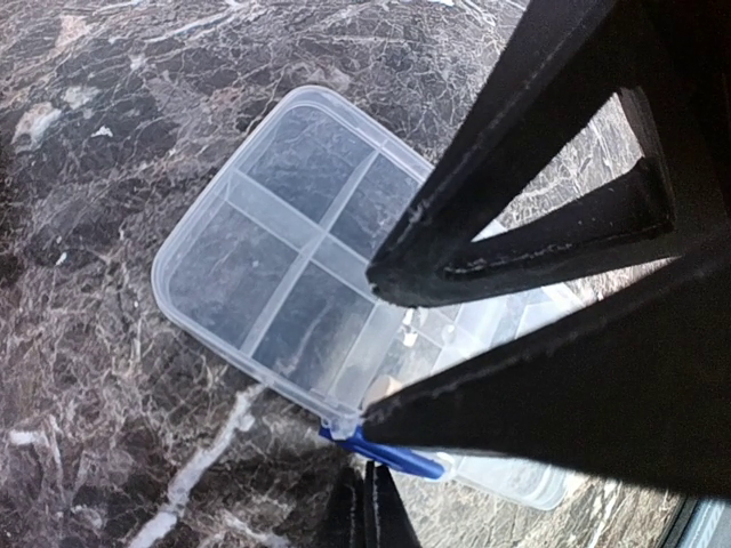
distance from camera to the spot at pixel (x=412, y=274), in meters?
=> 0.076 m.
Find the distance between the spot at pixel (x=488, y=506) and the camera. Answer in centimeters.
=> 11.1 cm.
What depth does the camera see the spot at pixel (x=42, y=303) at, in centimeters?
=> 7.4 cm.
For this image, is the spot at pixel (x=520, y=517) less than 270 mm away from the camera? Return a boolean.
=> True
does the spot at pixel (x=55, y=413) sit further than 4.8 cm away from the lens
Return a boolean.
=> True
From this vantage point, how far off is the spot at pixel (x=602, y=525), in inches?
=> 5.2 in.
